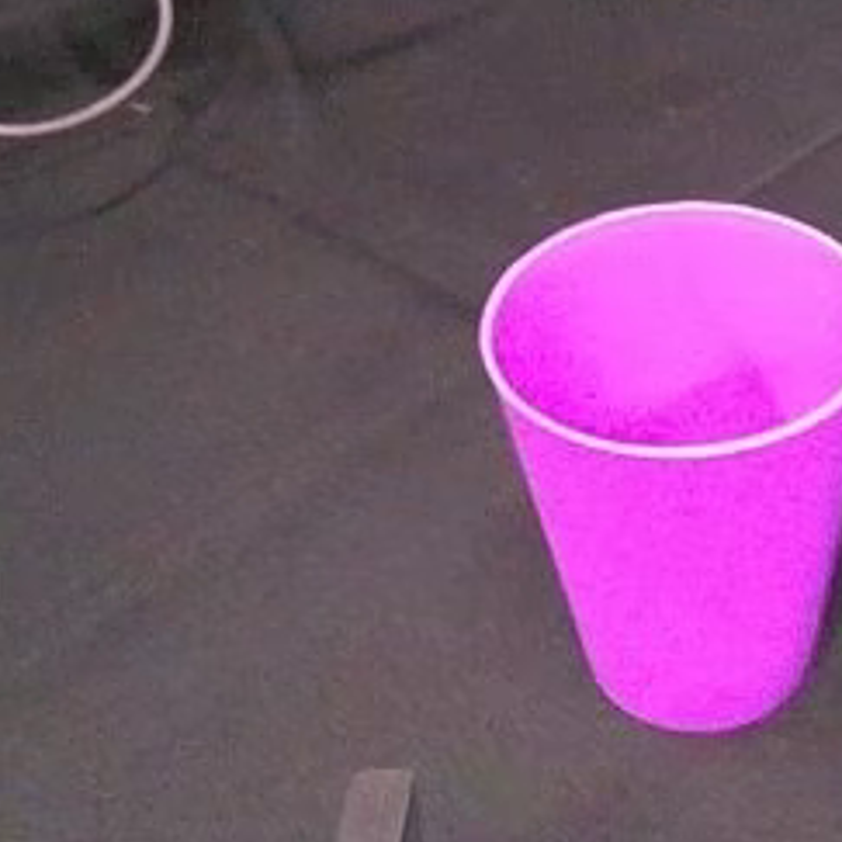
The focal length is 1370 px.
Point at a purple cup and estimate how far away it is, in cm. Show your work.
Position in the image: (684, 351)
Edges: (642, 209), (802, 678)
Apparent size = √((802 - 642)² + (678 - 209)²) = 496 px
Real size ≈ 9.1 cm
Distance = focal length × real size / apparent size = 1370 × 9.1 / 496 = 25.1 cm
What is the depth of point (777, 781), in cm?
24.5
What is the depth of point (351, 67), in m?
0.465
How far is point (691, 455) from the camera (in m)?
0.192
